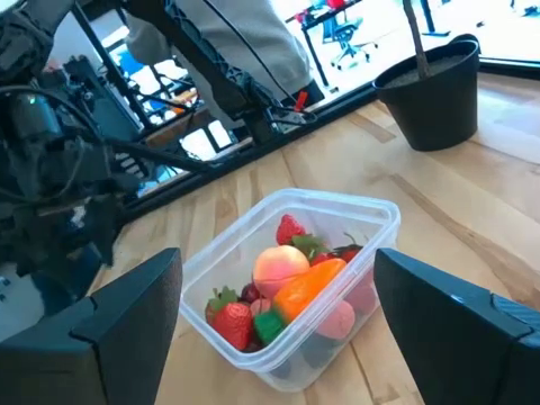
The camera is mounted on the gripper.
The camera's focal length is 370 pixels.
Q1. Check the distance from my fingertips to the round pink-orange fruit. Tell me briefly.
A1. roughly 209 millimeters

